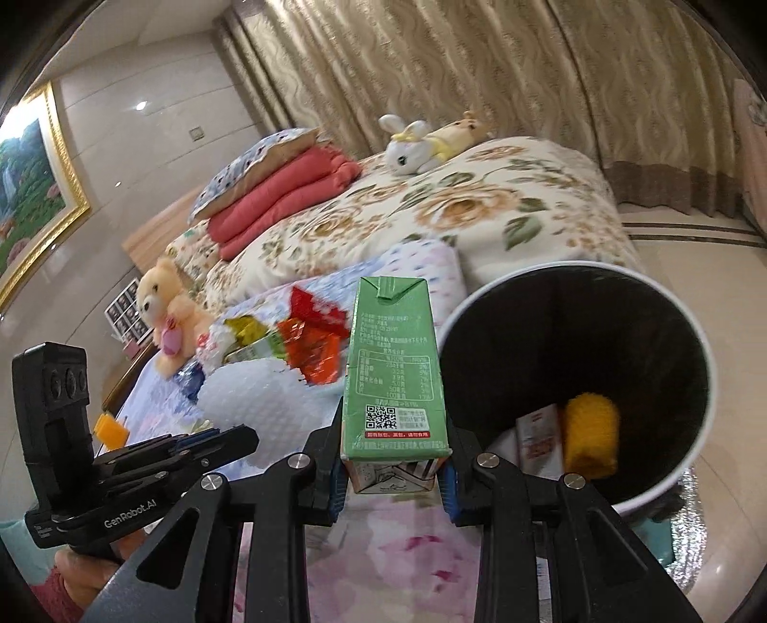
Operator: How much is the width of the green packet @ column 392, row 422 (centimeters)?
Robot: About 3.3 cm across.
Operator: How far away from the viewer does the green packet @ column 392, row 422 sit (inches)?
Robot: About 3.4 in from the camera.
